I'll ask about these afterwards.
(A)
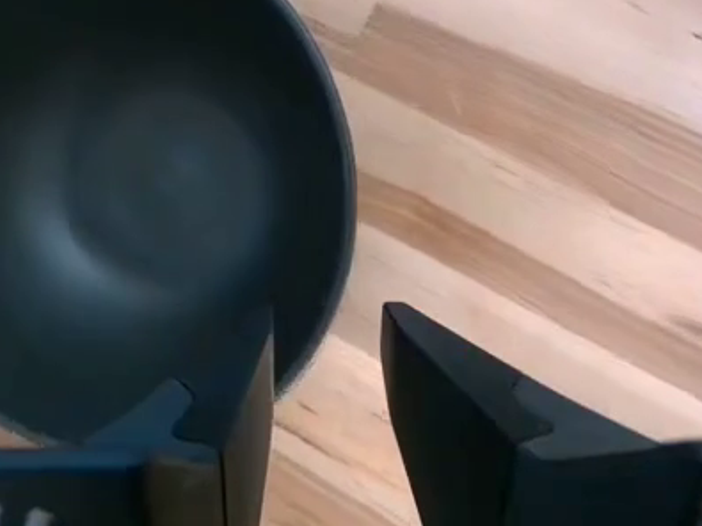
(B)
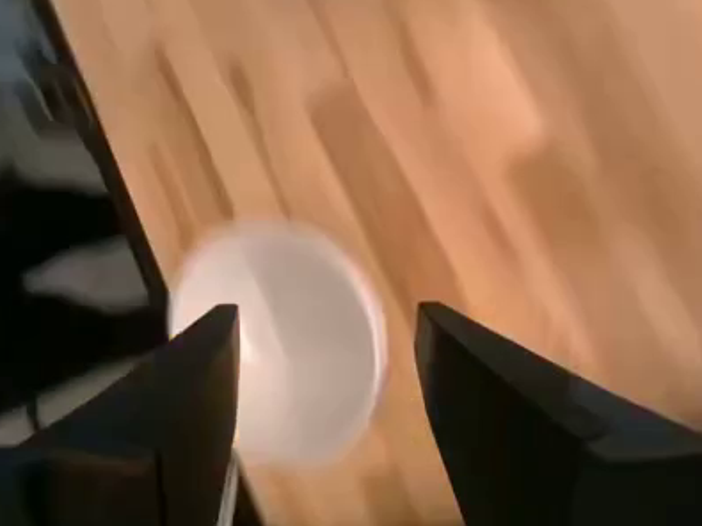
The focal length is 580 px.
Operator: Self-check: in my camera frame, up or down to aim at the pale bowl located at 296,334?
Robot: Needs to go down.
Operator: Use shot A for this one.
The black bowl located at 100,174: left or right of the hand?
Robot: Easy: left.
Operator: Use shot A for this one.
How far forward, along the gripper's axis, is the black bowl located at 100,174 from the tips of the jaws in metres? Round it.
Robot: The black bowl located at 100,174: 0.10 m.
